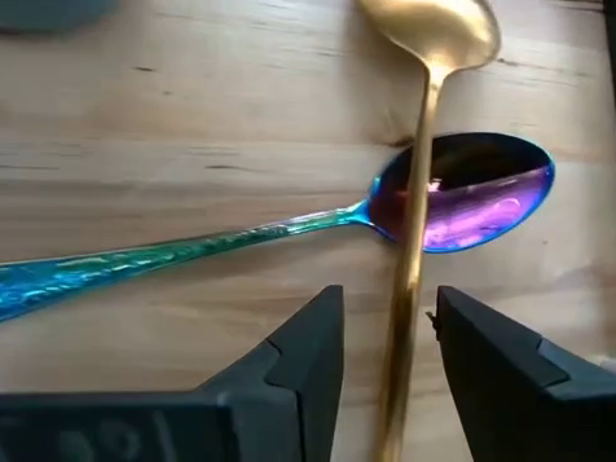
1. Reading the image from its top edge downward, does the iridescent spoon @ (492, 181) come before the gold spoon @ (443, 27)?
no
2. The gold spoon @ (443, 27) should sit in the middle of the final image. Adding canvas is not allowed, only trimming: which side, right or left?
left
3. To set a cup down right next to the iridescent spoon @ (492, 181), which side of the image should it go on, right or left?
right
